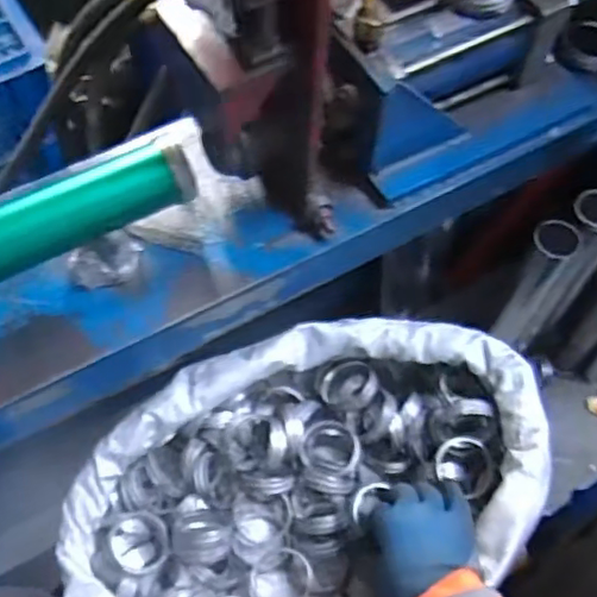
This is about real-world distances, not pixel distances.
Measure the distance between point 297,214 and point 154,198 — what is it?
0.125 meters

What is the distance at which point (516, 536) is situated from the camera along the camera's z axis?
55.2cm

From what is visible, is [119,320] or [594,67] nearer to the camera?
[119,320]

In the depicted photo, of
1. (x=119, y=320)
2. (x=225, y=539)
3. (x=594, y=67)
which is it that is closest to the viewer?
(x=119, y=320)

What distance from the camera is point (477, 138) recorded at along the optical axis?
660mm

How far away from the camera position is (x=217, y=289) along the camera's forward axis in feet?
1.910

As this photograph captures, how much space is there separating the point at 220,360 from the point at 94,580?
23.7 centimetres

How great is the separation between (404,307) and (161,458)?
49.6cm

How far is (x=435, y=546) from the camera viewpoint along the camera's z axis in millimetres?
529

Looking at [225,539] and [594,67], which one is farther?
[594,67]

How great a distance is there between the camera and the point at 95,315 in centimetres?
55.8

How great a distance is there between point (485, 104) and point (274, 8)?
285mm

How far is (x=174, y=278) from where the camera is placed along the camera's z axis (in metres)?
0.585

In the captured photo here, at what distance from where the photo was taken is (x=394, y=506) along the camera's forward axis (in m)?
0.563

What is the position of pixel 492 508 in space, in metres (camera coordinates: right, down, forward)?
(0.169, 0.185, 0.571)

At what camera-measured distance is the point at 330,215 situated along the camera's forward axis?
59.9 centimetres

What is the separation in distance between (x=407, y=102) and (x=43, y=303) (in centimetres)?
34.6

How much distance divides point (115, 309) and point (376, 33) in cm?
31.0

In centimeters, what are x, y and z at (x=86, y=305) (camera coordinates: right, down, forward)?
(-17.7, 0.9, 56.3)

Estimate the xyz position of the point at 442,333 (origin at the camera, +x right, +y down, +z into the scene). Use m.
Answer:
(0.139, 0.038, 0.653)

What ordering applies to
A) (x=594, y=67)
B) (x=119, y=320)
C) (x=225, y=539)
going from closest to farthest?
(x=119, y=320), (x=225, y=539), (x=594, y=67)

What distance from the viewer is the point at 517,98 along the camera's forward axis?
0.689m
